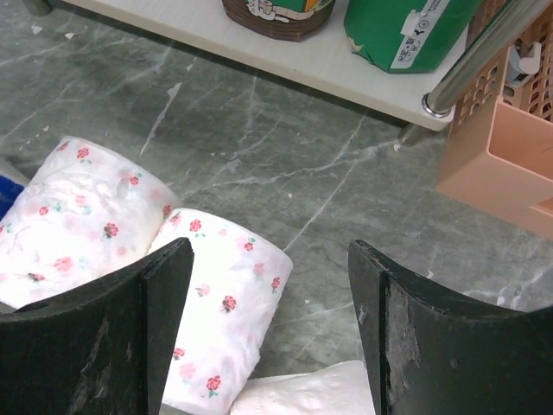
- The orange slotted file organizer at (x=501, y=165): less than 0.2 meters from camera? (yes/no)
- no
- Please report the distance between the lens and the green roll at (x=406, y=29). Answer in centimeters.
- The green roll at (x=406, y=29) sits 29.0 centimeters from the camera.
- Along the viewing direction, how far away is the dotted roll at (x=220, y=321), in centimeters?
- Relative to the camera, the dotted roll at (x=220, y=321) sits at a depth of 21.2 centimeters.
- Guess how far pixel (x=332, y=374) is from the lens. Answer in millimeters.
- Pixel (x=332, y=374) is at a depth of 250 millimeters.
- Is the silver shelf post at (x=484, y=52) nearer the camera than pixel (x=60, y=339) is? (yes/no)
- no
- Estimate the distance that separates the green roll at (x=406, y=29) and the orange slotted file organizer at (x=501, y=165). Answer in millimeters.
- The distance separating the green roll at (x=406, y=29) and the orange slotted file organizer at (x=501, y=165) is roughly 147 millimeters.
